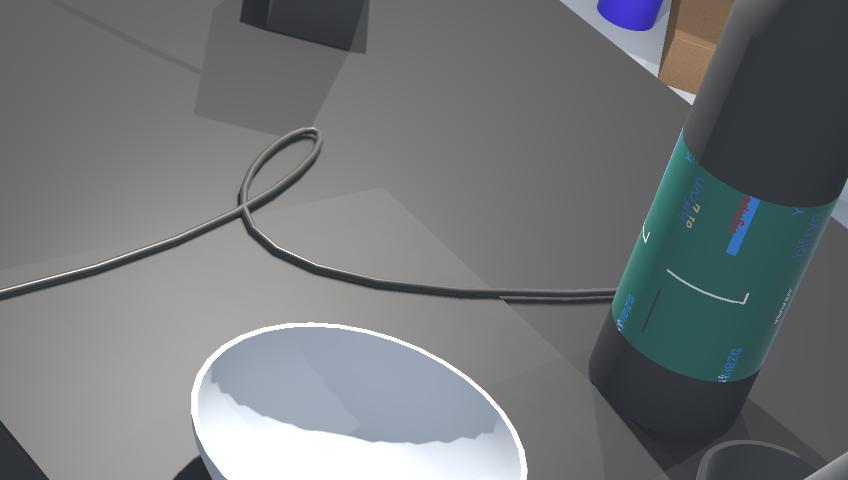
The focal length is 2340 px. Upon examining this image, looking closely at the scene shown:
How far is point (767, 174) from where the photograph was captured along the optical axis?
1170mm

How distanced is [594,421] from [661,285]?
0.279 ft

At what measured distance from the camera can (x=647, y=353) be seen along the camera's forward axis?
1.243m

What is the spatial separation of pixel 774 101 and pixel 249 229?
0.316 meters

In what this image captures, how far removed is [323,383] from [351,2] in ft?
1.240

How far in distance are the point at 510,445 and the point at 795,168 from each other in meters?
0.198

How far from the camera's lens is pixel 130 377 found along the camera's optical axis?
1173 millimetres

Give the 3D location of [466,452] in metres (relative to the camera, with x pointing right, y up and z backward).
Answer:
(0.021, -0.106, -1.166)

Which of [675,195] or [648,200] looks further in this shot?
[648,200]

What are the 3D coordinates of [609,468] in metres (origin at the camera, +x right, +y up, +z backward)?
(0.097, -0.119, -1.223)

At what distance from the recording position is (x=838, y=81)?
3.738 ft

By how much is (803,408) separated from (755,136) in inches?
8.74

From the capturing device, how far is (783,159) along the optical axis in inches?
45.83

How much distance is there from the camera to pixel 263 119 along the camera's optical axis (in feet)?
4.631

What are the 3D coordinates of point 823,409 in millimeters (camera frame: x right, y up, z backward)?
(226, -96, -1327)

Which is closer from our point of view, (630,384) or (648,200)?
(630,384)

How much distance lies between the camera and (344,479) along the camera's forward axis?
3.768 ft

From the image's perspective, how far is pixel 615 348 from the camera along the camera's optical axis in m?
1.261

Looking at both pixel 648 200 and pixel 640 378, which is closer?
pixel 640 378

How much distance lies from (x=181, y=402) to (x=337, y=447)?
0.081 metres

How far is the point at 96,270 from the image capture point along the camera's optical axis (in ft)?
4.046
